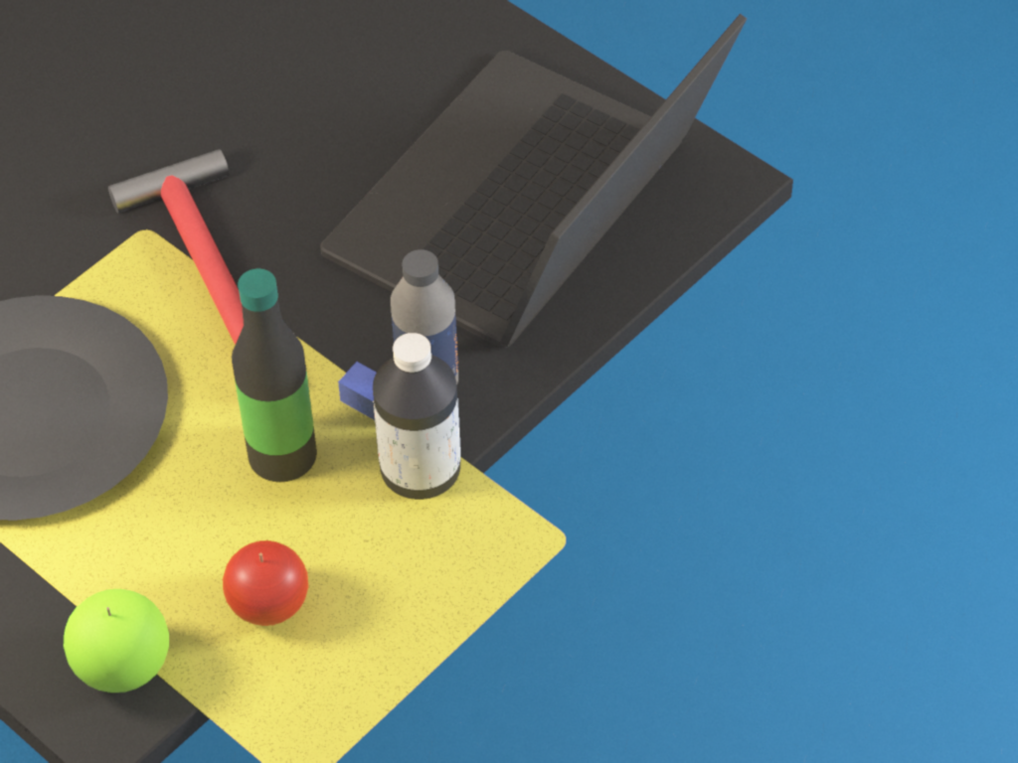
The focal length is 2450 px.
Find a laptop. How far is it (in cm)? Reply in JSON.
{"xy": [516, 187], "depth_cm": 228.7}
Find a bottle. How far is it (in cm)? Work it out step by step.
Pixel: (417, 420)
Edge pixels: (375, 418), (457, 414)
Apparent span = √((457 − 375)² + (418 − 414)²) = 82 px
Actual span ≈ 6.8 cm
Distance from the camera = focal length × actual span / apparent span = 2450 × 6.8 / 82 = 203.2 cm
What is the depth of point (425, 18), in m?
2.44
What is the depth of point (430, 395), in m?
1.99
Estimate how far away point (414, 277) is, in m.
2.04
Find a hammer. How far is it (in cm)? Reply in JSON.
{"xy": [189, 224], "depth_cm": 224.7}
